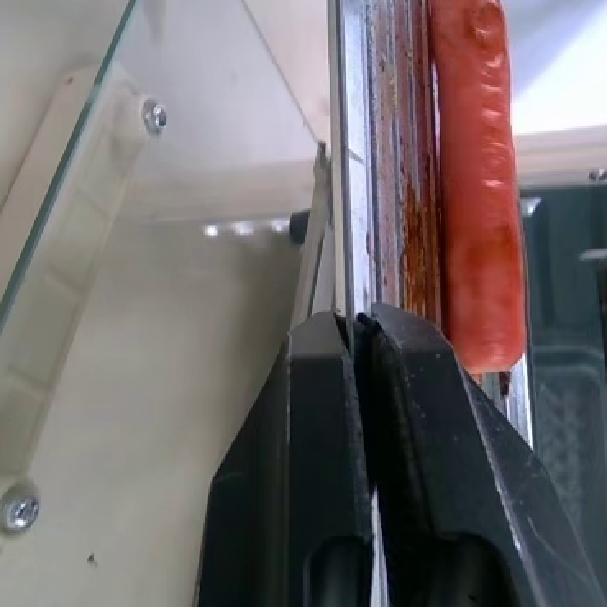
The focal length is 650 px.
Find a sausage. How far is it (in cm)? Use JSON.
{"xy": [484, 299], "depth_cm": 13.8}
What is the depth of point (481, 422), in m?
0.067
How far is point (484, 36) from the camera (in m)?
0.146
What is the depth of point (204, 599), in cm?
5.6
